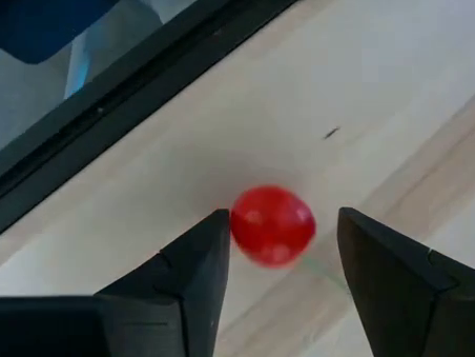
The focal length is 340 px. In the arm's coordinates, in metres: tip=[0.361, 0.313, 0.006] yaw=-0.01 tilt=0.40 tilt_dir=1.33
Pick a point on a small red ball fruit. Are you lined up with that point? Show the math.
Small red ball fruit: pixel (273, 225)
Going straight down, the gripper lands at: (290, 228)
Error right in the image ≈ -0.007 m
Error up in the image ≈ 0.002 m
Image right, in the arm's axes = (cos(yaw), sin(yaw)) = (cos(-0.01), sin(-0.01)) = (1.000, -0.010)
Image up, in the arm's axes = (-sin(yaw), cos(yaw)) = (0.010, 1.000)
Move = error right · image right + error up · image up = -0.007 · (1.000, -0.010) + 0.002 · (0.010, 1.000) = (-0.007, 0.002) m
New position = tip + move = (0.361, 0.313) + (-0.007, 0.002) = (0.354, 0.315) m
Distance to move = √((-0.007)² + 0.002²) = 0.007 m
Lined up (within 0.02 m)? 0.007 < 0.02, so yes
